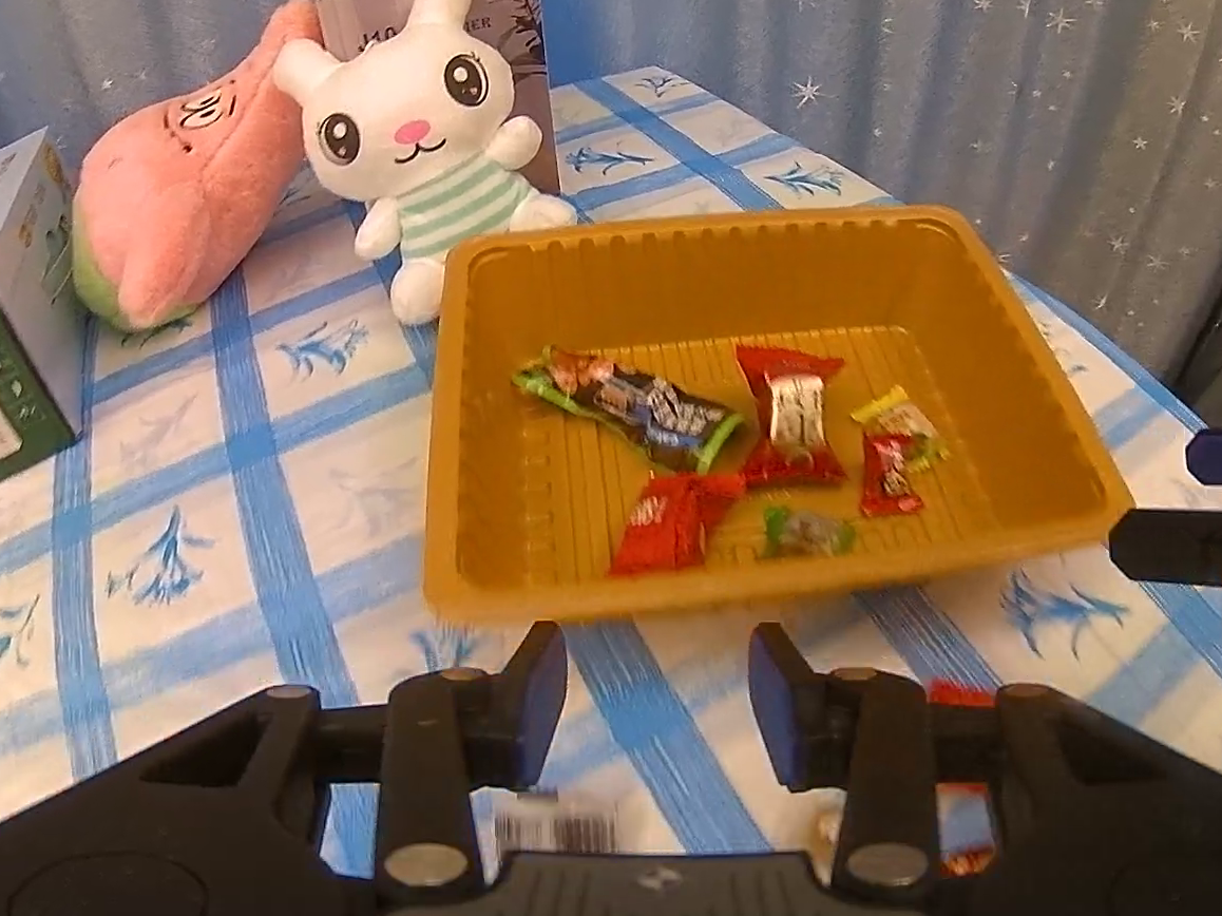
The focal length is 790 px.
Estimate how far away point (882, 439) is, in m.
0.349
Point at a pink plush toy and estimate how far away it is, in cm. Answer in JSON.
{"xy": [183, 187], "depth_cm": 39.6}
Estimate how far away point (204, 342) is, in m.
0.440
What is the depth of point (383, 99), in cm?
36.8
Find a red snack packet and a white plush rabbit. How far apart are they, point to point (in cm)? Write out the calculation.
Red snack packet: at (793, 454), depth ≈ 34.5 cm
White plush rabbit: at (412, 130), depth ≈ 37.7 cm
Gap across the image ≈ 25.4 cm
Depth gap = 37.7 − 34.5 = 3.2 cm
Straight-line distance = √(gap across the image² + depth gap²) = √(25.4² + 3.2²) = 25.6 cm
